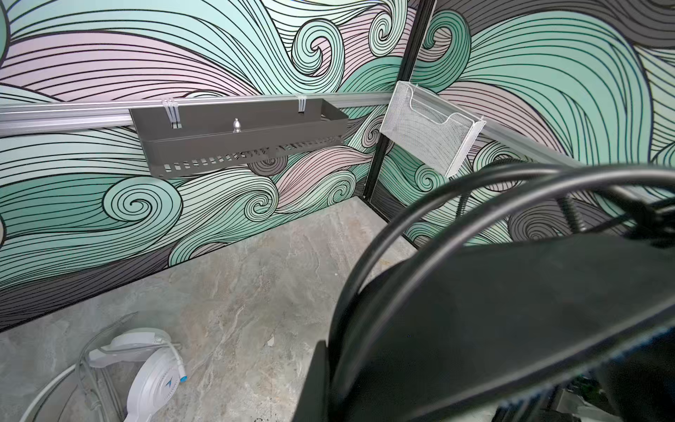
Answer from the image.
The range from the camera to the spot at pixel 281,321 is 58.6 cm.
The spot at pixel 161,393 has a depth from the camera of 40.9 cm.
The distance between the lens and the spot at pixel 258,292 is 62.9 cm.
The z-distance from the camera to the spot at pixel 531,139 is 57.8 cm.
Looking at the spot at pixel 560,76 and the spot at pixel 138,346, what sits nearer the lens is the spot at pixel 138,346.
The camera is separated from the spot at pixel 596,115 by 48.9 cm.
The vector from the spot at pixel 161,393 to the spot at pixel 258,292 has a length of 26.1 cm.
